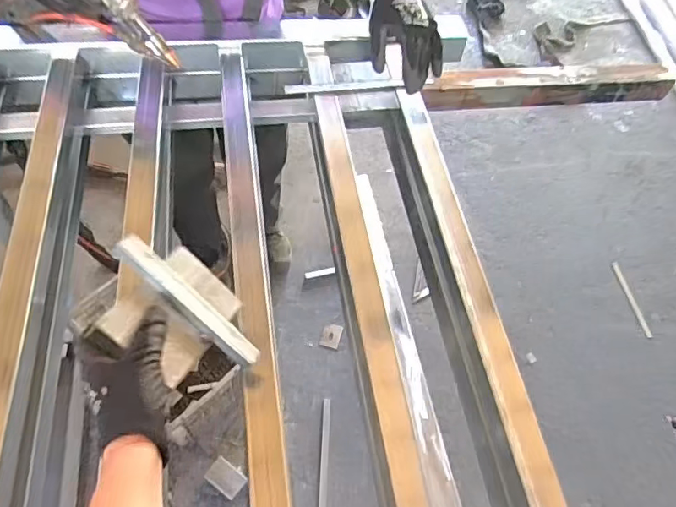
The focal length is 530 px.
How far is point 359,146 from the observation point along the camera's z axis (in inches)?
81.33

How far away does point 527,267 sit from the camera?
1901 millimetres

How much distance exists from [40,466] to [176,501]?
2.802 feet

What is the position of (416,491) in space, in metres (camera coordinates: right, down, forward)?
(0.081, 0.248, 0.548)

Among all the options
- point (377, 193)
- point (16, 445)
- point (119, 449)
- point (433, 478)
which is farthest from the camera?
point (377, 193)

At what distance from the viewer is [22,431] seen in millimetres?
579

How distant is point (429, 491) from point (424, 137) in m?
0.99

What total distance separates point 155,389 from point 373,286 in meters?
0.30

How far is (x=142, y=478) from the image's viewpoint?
1.437 ft

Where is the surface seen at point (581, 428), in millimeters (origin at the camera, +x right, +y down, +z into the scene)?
(736, 530, 1588)

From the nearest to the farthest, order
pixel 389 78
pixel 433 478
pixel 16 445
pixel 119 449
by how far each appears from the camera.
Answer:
pixel 119 449
pixel 16 445
pixel 389 78
pixel 433 478

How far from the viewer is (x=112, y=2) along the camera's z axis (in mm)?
716

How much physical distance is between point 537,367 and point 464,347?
1129 mm

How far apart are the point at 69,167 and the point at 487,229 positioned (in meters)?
1.53

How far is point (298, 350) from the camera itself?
1629 mm

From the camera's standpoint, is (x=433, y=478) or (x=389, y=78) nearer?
(x=389, y=78)

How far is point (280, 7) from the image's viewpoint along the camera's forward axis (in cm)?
113.7

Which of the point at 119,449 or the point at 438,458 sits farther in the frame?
the point at 438,458

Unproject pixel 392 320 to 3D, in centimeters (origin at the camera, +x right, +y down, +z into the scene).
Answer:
(17.1, 21.0, 164.7)

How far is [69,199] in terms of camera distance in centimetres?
77.9

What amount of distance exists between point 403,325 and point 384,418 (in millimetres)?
1048

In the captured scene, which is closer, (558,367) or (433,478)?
(433,478)

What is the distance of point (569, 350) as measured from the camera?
1.71 m
